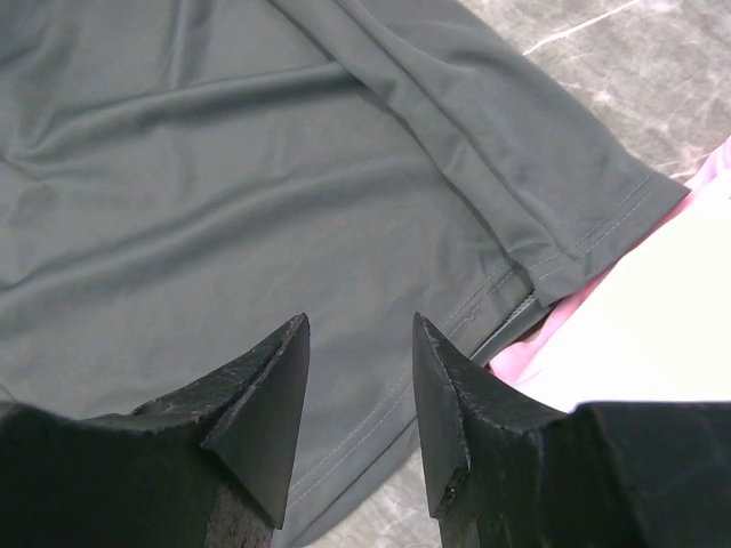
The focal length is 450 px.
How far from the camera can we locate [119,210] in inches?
10.25

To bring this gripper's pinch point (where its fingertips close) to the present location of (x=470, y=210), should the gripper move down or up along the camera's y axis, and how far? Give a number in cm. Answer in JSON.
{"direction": "up", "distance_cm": 5.2}

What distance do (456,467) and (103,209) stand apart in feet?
0.875

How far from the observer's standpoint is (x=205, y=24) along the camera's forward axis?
266 mm

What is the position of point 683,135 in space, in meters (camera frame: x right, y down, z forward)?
(0.164, -0.073, 0.236)

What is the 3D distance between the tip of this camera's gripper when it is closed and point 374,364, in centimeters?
9.8

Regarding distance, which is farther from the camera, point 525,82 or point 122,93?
point 122,93

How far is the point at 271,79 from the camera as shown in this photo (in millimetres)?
258

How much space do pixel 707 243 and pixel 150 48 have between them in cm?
31.2

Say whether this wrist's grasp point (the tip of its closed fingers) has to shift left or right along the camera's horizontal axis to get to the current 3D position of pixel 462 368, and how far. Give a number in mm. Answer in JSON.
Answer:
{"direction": "right", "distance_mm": 25}

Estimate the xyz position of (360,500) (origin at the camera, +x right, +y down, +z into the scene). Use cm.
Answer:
(-0.7, 12.2, 23.7)

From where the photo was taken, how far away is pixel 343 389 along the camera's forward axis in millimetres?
243

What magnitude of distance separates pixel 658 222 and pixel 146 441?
0.234 m

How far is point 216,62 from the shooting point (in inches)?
10.35

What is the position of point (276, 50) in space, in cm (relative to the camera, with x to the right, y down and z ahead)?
(-5.7, -12.9, 26.0)

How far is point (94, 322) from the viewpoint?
0.845ft

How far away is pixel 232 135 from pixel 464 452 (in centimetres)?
24.1

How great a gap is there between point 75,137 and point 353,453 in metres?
0.244

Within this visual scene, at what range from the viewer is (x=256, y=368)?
0.098 metres

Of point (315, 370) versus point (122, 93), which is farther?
point (122, 93)

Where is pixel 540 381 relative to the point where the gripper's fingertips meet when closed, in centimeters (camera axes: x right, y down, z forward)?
(7.6, 2.8, 4.0)

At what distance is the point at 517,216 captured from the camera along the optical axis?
23.7 cm

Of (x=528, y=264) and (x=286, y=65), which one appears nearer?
(x=528, y=264)

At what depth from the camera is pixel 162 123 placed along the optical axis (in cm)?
26.2

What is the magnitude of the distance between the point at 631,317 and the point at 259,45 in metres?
0.243
